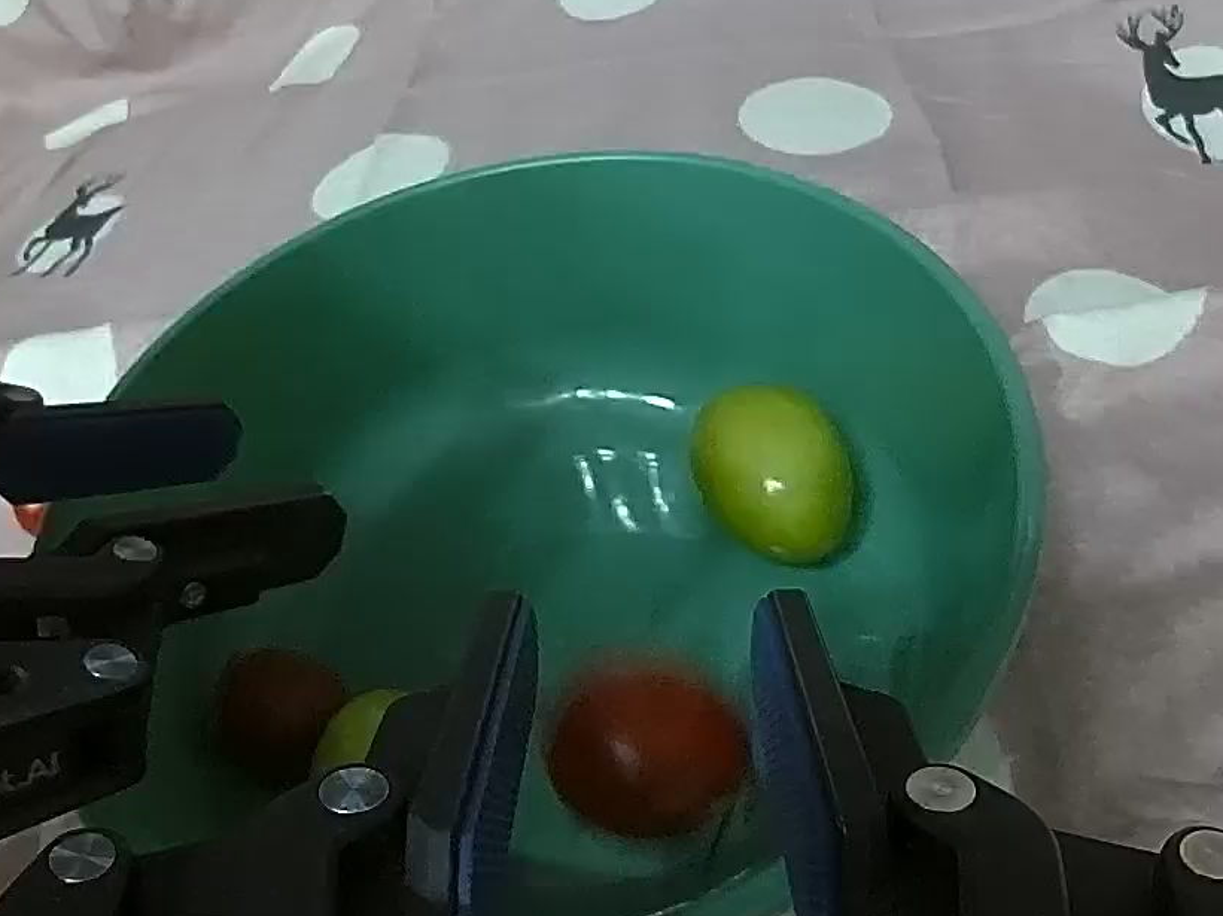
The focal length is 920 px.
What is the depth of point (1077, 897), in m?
0.07
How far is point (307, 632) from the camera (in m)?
0.23
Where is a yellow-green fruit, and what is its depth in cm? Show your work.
Pixel: (773, 474)
Edges: (774, 386), (774, 560)
Size in pixels = 560 − 386 = 174 px
Physical size ≈ 4.3 cm
Distance = focal length × physical size / size in pixels = 920 × 4.3 / 174 = 22.7 cm
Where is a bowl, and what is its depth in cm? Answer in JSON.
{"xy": [977, 344], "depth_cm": 17.1}
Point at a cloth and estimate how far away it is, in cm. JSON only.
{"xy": [1174, 315], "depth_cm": 26.1}
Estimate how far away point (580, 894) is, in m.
0.17
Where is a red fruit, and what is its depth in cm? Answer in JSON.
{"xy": [644, 745], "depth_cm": 10.7}
